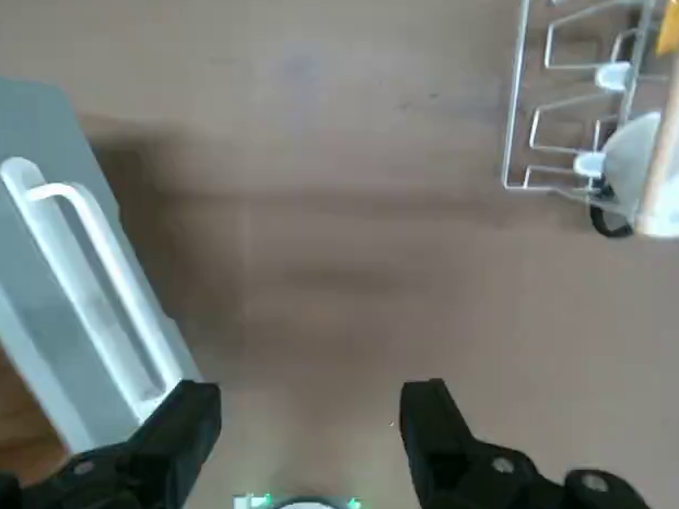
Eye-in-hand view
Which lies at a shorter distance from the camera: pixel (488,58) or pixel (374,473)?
pixel (488,58)
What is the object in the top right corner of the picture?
It is a wire rack with some items in it.
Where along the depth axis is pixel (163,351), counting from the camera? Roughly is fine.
approximately 0.29 m
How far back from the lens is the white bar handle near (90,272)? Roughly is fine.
approximately 0.28 m
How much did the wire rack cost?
Can't tell from the photo.
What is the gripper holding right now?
The gripper isn't holding anything; the space between its black fingers is empty.
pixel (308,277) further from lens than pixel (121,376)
yes
